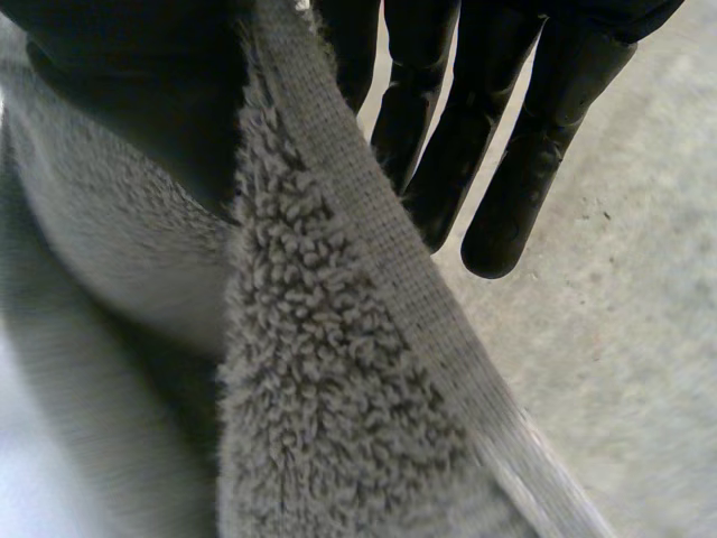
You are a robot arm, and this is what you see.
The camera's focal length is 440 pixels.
Query: Need depth of point (550,389) from the camera. Report lengths in cm. Round it. Number only.
Result: 55
Query: Estimate the distance between the camera and point (565,294). Report lengths in cm. Round it. Number only.
Result: 55
Query: What is the depth value of point (697,181), in cm? Round it. Number only.
Result: 50
Query: What depth does the camera see point (676,183) at, in cm? Round it. Number only.
Result: 51
Query: Can you tell me whether point (622,93) or point (694,467) is closer to the camera?
Result: point (694,467)
Query: What is the distance between the camera and point (620,519), in cm? Round it. Number only.
Result: 49
